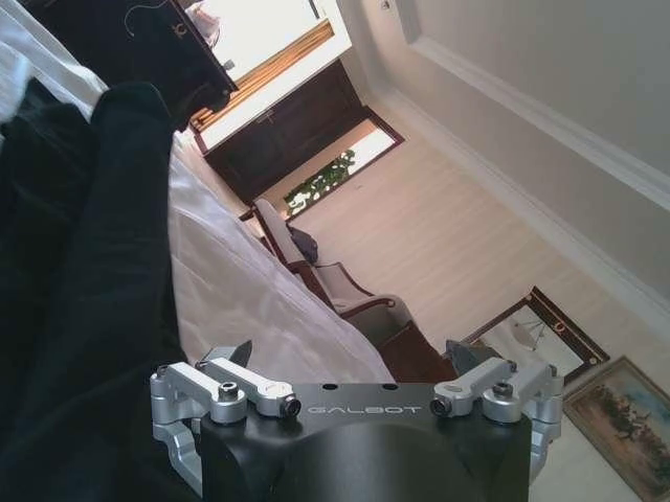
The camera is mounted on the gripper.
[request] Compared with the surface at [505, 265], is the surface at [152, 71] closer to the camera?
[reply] yes
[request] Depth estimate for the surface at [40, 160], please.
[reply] 0.32 metres
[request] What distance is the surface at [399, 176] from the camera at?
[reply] 4.62 metres
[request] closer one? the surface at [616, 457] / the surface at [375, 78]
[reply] the surface at [616, 457]
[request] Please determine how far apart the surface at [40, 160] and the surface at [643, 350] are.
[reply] 3.71 metres
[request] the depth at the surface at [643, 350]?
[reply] 2.96 metres
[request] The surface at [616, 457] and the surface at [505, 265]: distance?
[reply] 1.61 metres
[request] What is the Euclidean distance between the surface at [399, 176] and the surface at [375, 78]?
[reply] 1.43 metres
